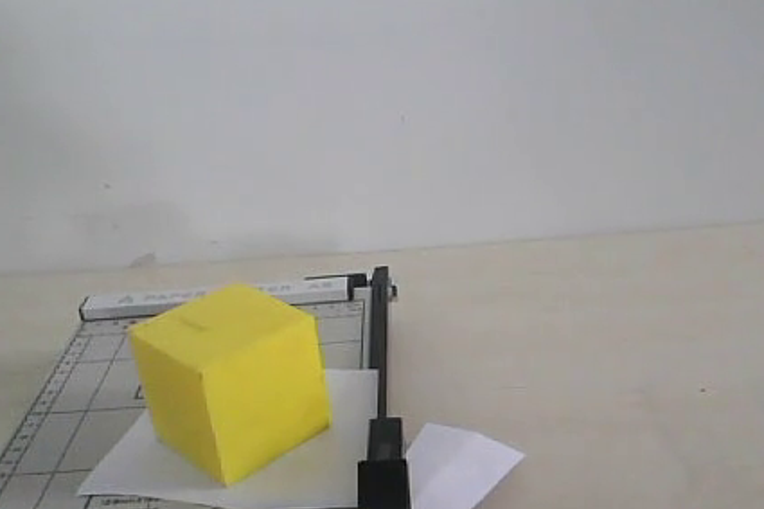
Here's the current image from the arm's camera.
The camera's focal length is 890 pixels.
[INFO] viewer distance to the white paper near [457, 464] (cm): 42.8
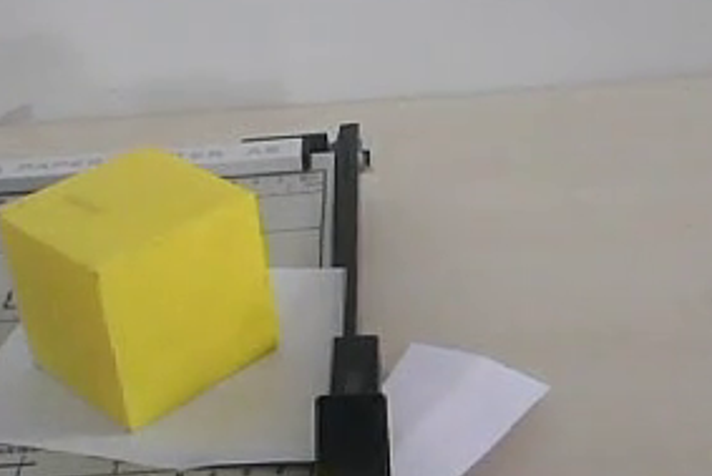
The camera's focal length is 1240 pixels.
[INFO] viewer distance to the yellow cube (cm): 37.9
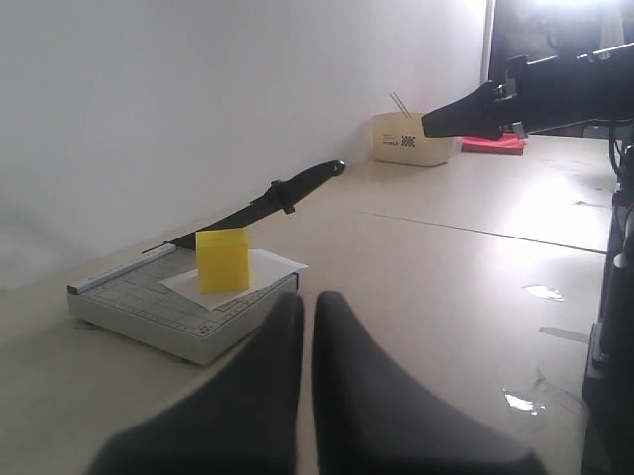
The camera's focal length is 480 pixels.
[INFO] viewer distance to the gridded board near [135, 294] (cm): 58.4
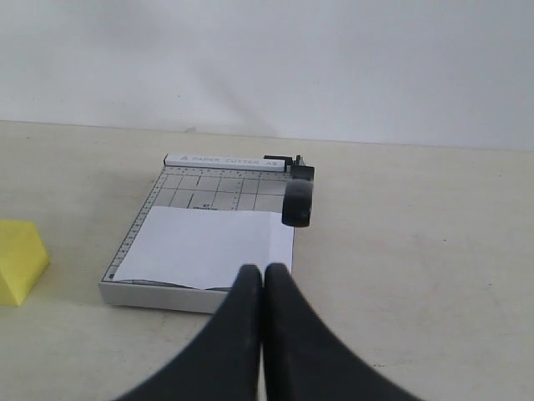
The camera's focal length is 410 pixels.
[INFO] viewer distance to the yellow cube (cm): 42.6
